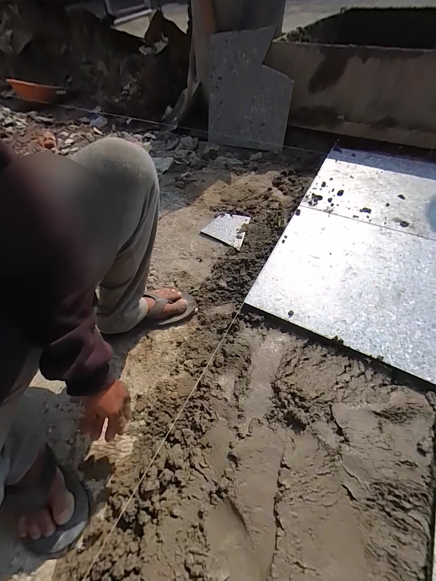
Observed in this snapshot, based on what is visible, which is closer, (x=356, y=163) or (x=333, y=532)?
(x=333, y=532)

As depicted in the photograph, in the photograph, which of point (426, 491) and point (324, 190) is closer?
point (426, 491)

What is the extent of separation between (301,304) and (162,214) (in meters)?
0.62

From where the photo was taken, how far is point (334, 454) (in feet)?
1.40

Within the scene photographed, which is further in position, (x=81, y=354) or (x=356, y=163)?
(x=356, y=163)

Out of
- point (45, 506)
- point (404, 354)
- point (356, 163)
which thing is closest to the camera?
point (45, 506)

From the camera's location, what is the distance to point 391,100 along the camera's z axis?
837 millimetres

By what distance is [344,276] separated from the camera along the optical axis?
2.038 feet

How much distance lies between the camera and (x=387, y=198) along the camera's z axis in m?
0.77

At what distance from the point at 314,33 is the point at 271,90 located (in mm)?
445

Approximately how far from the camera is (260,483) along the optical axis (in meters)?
0.42

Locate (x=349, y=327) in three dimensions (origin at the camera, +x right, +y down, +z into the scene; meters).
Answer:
(0.280, 0.078, 0.547)

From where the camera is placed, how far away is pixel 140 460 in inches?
18.57

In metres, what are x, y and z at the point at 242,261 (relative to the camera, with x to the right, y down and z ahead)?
(0.069, -0.087, 0.739)

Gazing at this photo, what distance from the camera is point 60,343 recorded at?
0.32 metres

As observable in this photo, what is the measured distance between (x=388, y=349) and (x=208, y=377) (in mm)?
367

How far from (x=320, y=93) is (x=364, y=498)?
1.24 metres

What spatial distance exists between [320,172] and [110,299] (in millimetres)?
807

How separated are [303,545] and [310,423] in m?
0.16

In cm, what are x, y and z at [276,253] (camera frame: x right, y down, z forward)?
(15.7, -10.2, 67.5)

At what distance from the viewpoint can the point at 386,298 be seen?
58.0 cm

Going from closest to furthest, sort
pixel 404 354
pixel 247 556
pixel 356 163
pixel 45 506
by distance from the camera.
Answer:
pixel 247 556
pixel 45 506
pixel 404 354
pixel 356 163

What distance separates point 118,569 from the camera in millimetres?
378
